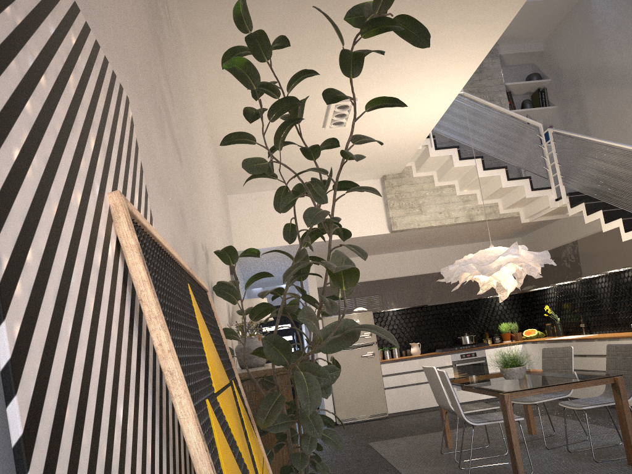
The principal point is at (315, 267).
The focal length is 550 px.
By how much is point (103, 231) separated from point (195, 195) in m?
2.29

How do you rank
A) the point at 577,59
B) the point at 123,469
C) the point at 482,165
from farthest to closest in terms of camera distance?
the point at 577,59, the point at 482,165, the point at 123,469

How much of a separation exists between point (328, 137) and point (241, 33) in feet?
7.57

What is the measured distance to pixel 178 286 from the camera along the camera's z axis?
1492mm

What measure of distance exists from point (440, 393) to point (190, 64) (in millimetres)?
3710

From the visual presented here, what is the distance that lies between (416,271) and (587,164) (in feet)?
12.9

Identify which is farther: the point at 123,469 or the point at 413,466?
the point at 413,466

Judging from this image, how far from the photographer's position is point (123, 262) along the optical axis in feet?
3.36

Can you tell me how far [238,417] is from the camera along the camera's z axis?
1.84 meters

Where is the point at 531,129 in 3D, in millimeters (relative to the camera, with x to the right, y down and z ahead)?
(2824, -1795, 7154)

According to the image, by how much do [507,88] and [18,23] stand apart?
350 inches

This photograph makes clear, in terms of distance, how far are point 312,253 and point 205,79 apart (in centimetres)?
452

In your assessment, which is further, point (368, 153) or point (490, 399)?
point (490, 399)

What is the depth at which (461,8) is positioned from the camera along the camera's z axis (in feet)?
13.1

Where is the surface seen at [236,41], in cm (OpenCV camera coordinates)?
(-58, -166, 402)

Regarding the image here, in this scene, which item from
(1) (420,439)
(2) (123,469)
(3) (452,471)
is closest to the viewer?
(2) (123,469)

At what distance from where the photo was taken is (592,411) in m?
6.86

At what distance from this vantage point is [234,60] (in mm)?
2648

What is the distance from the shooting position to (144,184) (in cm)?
147

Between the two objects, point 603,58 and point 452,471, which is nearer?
point 452,471

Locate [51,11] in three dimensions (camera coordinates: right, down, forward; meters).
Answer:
(-0.44, -0.42, 0.91)

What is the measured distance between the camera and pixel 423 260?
32.2ft

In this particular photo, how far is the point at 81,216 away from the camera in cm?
81
